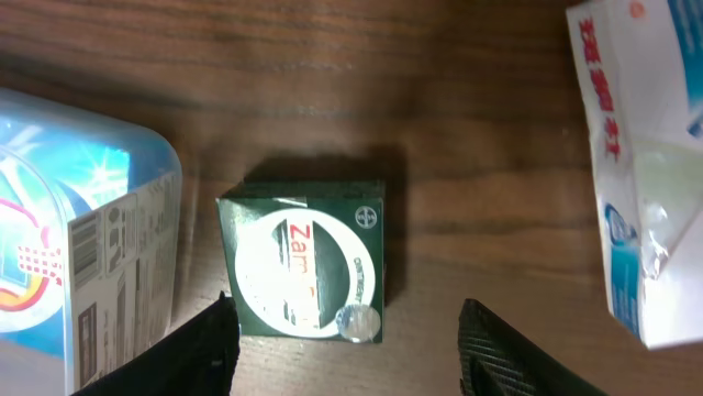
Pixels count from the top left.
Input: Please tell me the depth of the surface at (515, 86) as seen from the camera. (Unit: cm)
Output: Looks like 13.3 centimetres.
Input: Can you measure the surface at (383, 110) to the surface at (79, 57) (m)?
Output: roughly 0.132 metres
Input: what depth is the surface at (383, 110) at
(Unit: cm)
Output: 14.1 centimetres.
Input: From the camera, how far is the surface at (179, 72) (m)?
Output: Maybe 0.147 metres.
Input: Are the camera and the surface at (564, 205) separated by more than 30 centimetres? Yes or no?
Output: No
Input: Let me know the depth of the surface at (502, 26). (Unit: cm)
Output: The surface at (502, 26) sits about 12.8 centimetres away.
